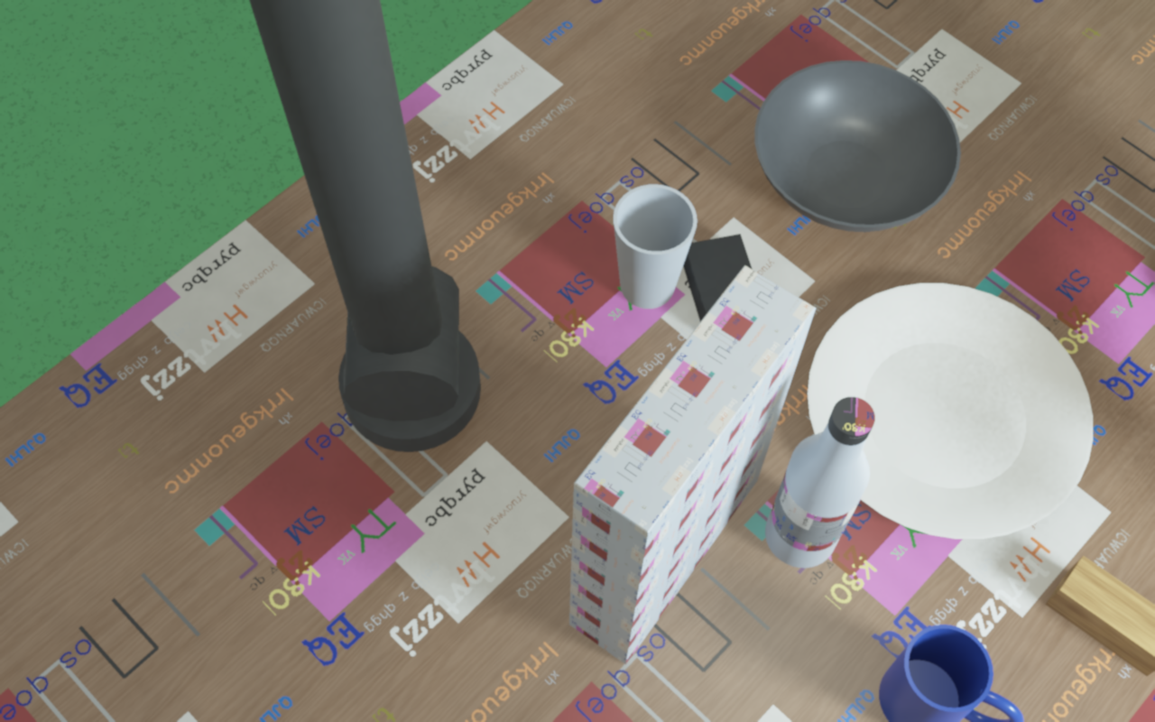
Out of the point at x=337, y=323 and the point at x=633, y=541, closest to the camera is the point at x=633, y=541.
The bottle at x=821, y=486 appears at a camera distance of 101 centimetres.
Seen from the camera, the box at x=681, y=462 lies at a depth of 86 centimetres.
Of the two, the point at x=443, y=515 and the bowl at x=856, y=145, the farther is the bowl at x=856, y=145.
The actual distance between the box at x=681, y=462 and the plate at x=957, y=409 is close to 44 centimetres.
